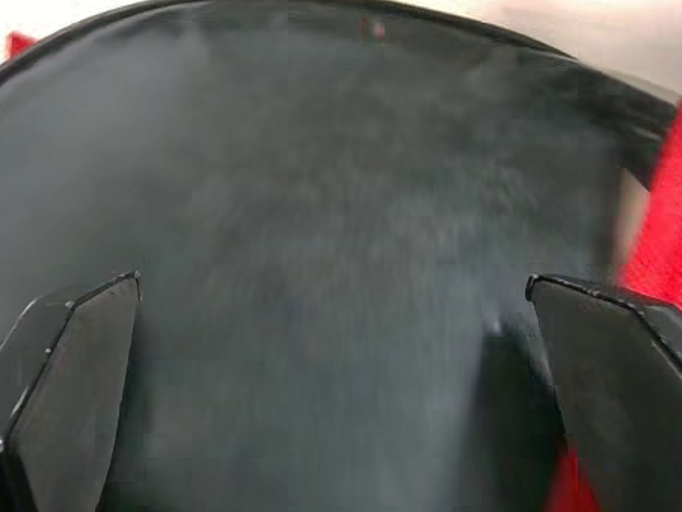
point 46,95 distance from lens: 15.9 centimeters.
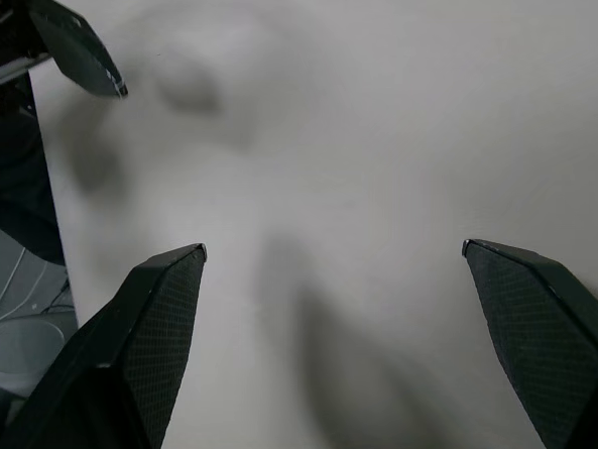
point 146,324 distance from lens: 6.5 centimeters.
